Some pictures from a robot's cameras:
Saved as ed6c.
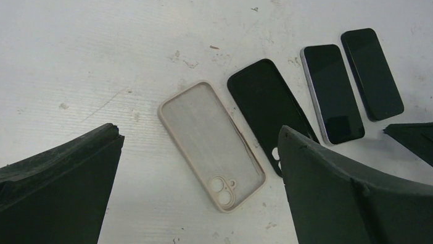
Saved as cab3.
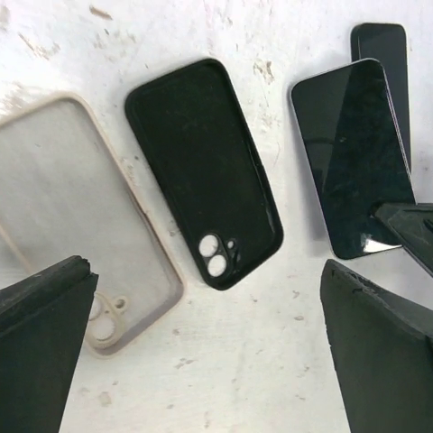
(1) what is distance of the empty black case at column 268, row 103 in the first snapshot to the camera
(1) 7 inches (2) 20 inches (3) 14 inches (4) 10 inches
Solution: 3
